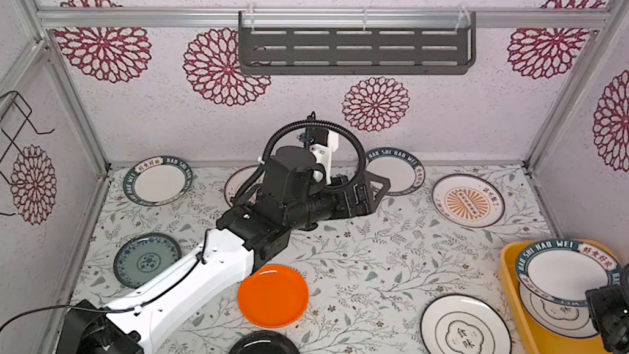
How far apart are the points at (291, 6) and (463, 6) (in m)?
0.356
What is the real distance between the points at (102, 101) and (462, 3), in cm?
85.7
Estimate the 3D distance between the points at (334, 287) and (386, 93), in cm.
50.0
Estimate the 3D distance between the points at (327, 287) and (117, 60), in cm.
70.7
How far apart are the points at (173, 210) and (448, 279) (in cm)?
68.0
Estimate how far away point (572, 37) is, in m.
1.013
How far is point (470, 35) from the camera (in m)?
0.941
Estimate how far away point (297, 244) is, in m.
1.079
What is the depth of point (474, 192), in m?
1.184
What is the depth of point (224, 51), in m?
1.032
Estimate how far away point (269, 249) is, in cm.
59.0
